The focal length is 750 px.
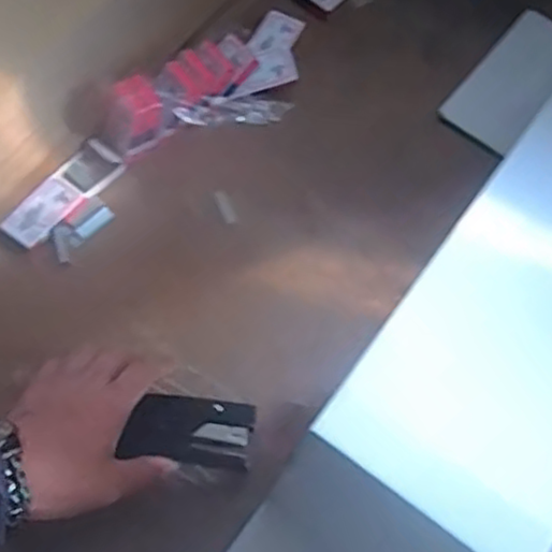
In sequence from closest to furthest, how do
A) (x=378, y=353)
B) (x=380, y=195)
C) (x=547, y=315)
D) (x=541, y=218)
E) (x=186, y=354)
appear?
(x=378, y=353) → (x=547, y=315) → (x=541, y=218) → (x=186, y=354) → (x=380, y=195)

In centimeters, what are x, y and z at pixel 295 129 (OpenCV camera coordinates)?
(1.9, -13.8, 70.0)

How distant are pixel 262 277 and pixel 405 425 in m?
0.288

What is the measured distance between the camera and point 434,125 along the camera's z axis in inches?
27.90

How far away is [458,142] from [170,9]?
299 mm

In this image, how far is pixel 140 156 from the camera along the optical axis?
2.226 feet

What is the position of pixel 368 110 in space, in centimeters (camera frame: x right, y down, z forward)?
(8.9, -15.9, 71.2)

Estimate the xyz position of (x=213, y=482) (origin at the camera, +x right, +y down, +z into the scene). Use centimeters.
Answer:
(-4.7, 15.6, 56.7)

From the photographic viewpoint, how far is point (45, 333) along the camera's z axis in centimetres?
61.3

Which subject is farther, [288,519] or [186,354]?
[186,354]

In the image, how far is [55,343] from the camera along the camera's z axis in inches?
24.01

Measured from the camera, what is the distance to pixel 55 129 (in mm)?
657

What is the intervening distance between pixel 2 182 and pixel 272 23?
304mm

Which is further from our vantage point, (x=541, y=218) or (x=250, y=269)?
(x=250, y=269)

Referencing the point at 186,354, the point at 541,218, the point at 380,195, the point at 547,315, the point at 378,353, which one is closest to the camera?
the point at 378,353

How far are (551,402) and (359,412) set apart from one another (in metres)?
0.111

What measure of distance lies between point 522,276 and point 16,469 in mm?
330

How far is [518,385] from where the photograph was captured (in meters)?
0.410

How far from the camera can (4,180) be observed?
25.05 inches

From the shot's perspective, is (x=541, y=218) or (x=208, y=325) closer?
(x=541, y=218)

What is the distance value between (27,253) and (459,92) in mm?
430

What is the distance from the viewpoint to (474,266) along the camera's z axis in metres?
0.454

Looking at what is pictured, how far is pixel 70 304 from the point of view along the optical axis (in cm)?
62.5
